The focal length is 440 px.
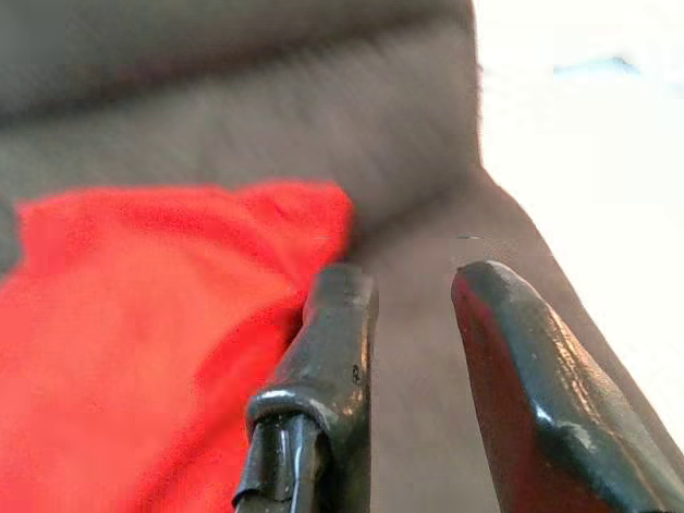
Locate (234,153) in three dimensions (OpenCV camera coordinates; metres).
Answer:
(-0.107, -0.102, 0.431)

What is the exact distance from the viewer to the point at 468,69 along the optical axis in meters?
0.47

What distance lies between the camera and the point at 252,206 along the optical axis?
0.42 m

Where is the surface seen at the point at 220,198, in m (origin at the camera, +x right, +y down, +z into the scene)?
(-0.119, -0.056, 0.425)

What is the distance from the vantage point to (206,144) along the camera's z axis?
1.426 ft

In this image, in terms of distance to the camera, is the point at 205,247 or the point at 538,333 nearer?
the point at 538,333

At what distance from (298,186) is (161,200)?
13.8 cm

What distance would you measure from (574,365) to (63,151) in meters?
0.54

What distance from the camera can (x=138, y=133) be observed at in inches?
17.59

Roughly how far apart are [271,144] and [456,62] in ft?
0.69

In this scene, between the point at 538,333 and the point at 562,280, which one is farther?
the point at 562,280

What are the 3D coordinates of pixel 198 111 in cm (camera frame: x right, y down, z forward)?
(-14.4, -14.5, 43.4)

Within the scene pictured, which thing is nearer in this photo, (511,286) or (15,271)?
(511,286)

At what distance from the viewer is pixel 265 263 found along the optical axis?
405 millimetres

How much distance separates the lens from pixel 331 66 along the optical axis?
16.52 inches

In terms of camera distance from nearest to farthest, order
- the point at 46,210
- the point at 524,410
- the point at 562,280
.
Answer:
1. the point at 524,410
2. the point at 562,280
3. the point at 46,210

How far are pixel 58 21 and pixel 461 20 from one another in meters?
0.39

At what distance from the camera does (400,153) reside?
438mm

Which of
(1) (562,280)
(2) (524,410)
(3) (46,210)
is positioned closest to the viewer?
(2) (524,410)

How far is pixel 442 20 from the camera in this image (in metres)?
0.43

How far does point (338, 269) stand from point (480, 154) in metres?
0.48

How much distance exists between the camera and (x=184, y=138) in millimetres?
438

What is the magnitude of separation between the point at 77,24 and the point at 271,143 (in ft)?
0.69
